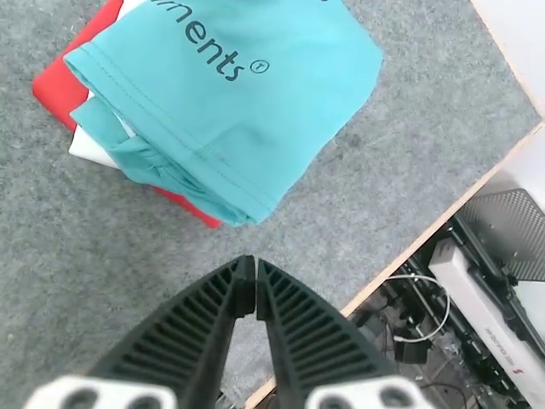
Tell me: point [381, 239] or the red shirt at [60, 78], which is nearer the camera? The red shirt at [60, 78] is nearer.
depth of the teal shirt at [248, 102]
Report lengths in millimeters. Roughly 226 mm from the viewpoint.
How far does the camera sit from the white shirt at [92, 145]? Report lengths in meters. Roughly 0.235 m.
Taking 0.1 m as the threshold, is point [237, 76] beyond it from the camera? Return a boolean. true
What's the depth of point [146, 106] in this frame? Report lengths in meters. Somewhere near 0.216 m.
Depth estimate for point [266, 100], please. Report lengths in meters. About 0.228 m from the camera.
